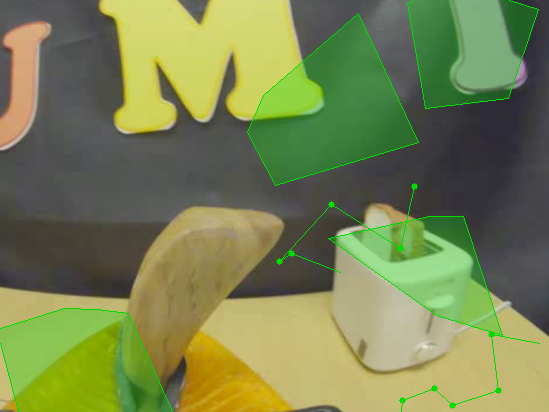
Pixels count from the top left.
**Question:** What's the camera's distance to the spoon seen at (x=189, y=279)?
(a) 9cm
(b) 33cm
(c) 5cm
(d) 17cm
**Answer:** (a) 9cm

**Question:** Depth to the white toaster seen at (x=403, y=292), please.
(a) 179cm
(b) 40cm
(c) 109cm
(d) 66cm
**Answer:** (b) 40cm

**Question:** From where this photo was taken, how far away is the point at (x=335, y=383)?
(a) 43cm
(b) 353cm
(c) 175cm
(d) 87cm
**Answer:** (a) 43cm

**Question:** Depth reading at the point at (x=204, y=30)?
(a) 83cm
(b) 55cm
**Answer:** (b) 55cm

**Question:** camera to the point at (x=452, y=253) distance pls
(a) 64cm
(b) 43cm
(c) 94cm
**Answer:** (b) 43cm

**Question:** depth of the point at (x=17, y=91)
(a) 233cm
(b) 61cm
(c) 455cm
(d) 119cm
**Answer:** (b) 61cm

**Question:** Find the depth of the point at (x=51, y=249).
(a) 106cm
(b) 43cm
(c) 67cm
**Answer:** (c) 67cm

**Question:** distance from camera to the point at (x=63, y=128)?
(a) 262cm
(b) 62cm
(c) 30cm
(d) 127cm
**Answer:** (b) 62cm

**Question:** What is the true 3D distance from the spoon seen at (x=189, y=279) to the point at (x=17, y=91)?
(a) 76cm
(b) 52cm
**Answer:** (a) 76cm

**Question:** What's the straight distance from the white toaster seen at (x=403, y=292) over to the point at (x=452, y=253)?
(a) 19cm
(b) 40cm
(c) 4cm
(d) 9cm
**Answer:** (d) 9cm

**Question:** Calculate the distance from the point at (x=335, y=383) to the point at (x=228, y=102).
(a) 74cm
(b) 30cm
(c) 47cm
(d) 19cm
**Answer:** (c) 47cm

